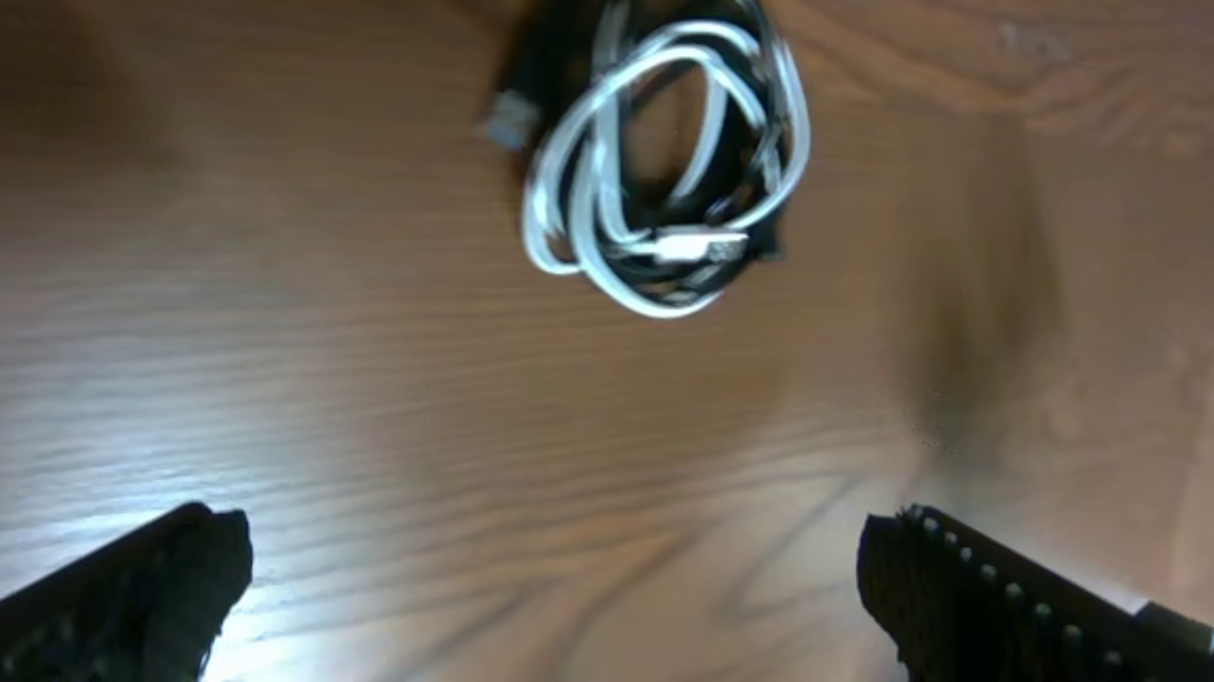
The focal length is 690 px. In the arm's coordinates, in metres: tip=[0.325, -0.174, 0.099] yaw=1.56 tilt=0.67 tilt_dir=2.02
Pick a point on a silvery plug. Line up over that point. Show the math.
Silvery plug: at (510, 123)
Spot straight below the gripper: (322, 371)
Gap right in the image ~ 0.054 m
Gap up in the image ~ 0.067 m
Image right, in the arm's axes = (cos(yaw), sin(yaw)) = (cos(1.56), sin(1.56)) = (0.011, 1.000)
Image up, in the arm's axes = (-sin(yaw), cos(yaw)) = (-1.000, 0.011)
Move = gap right * image right + gap up * image up = 0.054 * (0.011, 1.000) + 0.067 * (-1.000, 0.011) = (-0.066, 0.055) m
New position = tip + move = (0.325, -0.174) + (-0.066, 0.055) = (0.259, -0.119) m
Distance to move = sqrt((-0.066)**2 + 0.055**2) = 0.086 m
Already lined up (within 0.02 m)? 0.086 >= 0.02, so no
